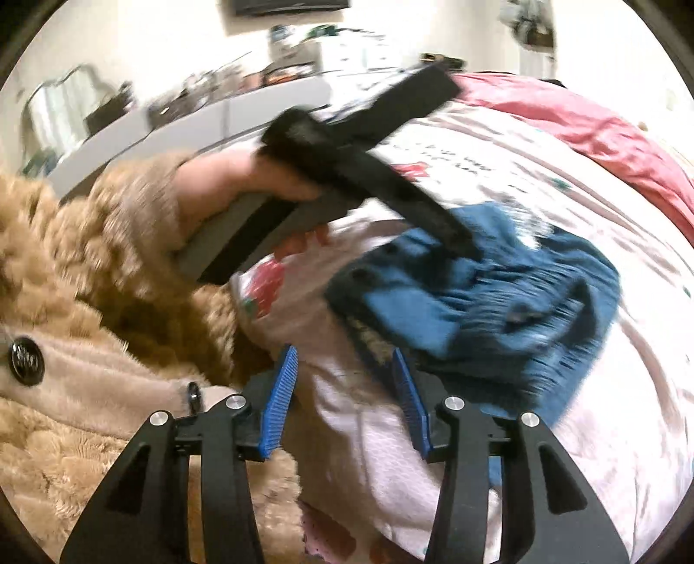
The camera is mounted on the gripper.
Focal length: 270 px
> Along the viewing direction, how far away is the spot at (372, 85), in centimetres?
About 123.6 cm.
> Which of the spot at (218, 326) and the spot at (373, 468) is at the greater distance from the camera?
The spot at (218, 326).
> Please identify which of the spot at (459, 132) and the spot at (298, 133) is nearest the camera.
The spot at (298, 133).
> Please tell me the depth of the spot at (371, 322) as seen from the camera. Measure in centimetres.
About 18.4 cm.
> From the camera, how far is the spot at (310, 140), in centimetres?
About 11.4 cm.
